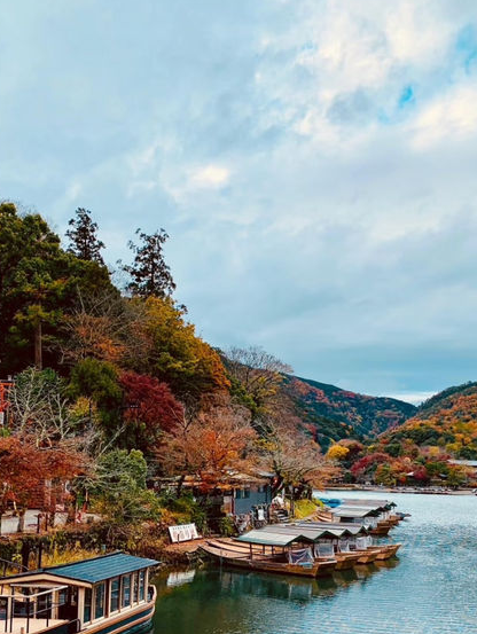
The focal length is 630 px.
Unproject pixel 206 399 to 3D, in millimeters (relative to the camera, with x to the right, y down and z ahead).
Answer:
(-2688, 7161, 54121)

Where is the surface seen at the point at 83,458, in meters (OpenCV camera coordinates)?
(-6.65, 6.08, 27.09)

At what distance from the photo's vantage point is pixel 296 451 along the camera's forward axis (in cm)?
5544

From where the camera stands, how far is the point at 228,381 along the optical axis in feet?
197

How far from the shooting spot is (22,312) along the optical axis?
148 ft

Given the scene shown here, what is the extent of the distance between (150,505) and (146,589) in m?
12.0

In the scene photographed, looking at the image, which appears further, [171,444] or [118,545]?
[171,444]

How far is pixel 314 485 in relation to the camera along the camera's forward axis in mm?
57603

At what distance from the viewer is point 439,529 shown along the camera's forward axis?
56747 millimetres

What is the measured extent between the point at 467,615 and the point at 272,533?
13.8 m

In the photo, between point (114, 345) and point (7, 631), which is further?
point (114, 345)

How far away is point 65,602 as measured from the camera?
18.5 metres

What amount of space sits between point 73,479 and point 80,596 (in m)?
14.4

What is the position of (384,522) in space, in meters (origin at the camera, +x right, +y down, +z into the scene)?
(12.80, 18.01, 53.38)

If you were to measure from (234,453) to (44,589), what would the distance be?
80.1 ft

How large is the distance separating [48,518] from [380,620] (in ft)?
51.6

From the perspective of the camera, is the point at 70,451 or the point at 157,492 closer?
the point at 70,451

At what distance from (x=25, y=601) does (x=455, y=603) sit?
18.8 meters

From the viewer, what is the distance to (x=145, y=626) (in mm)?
21913

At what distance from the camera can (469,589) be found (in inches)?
1168

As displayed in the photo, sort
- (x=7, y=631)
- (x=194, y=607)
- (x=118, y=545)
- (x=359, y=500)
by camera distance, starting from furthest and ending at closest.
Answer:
1. (x=359, y=500)
2. (x=118, y=545)
3. (x=194, y=607)
4. (x=7, y=631)

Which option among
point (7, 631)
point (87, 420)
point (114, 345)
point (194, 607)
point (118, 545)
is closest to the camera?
point (7, 631)

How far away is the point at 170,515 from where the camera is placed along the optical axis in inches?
1576
